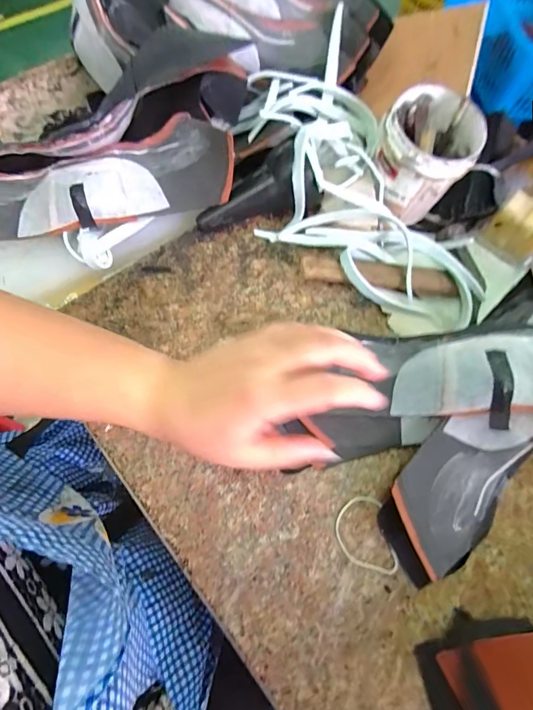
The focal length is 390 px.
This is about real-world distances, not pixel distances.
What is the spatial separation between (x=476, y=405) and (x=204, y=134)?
0.331 metres

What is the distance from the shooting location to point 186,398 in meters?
0.229

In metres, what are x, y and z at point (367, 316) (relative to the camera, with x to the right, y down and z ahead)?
(0.102, -0.039, 0.390)

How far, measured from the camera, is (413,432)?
326 mm

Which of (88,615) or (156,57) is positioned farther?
(156,57)

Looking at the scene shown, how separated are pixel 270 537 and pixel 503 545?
190 mm

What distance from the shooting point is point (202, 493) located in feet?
1.046

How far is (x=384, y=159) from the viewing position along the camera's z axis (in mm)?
392

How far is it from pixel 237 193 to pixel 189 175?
51mm

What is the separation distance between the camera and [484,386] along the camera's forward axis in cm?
29.3

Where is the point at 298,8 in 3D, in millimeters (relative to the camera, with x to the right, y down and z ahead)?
(35, -372, 414)

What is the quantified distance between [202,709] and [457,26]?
2.361 ft

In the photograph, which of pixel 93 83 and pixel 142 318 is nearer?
pixel 142 318

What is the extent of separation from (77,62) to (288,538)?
54.9 cm

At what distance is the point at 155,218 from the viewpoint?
1.331 feet

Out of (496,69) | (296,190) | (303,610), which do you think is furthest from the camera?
(496,69)

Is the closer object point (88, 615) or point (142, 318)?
point (88, 615)

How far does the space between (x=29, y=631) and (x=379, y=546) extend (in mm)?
241

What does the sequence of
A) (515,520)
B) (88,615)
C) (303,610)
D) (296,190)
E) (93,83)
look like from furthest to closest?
(93,83) → (296,190) → (515,520) → (303,610) → (88,615)

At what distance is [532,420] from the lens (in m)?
0.303

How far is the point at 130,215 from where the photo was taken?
39.4 centimetres

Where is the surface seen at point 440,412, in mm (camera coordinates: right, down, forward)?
(138, 45, 305)

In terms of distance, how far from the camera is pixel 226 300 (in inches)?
15.24
